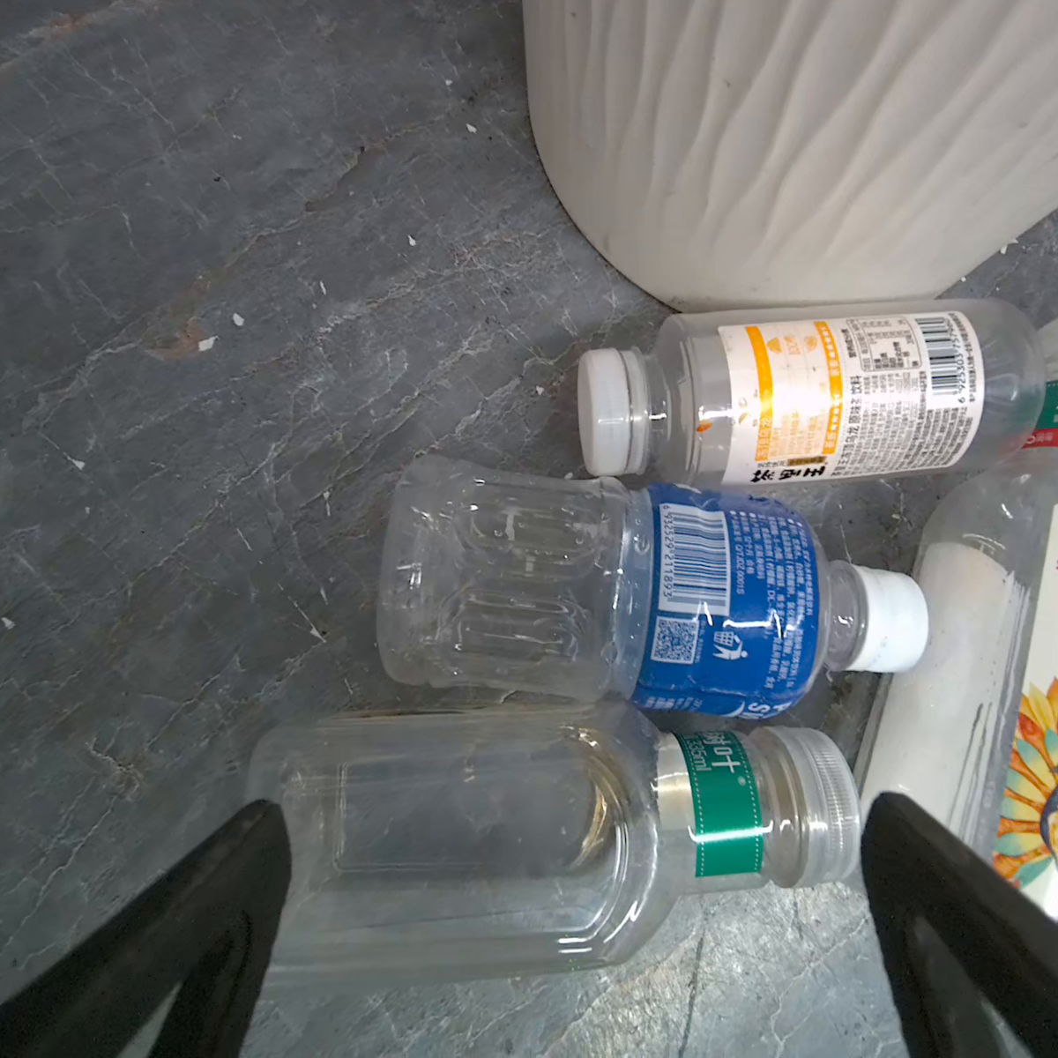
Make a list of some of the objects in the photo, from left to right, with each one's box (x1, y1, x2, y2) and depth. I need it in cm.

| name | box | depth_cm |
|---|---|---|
| clear plastic bottle | [249, 704, 860, 988] | 14.4 |
| clear plastic bottle | [377, 457, 926, 719] | 15.4 |
| clear plastic bottle | [578, 300, 1044, 488] | 17.8 |

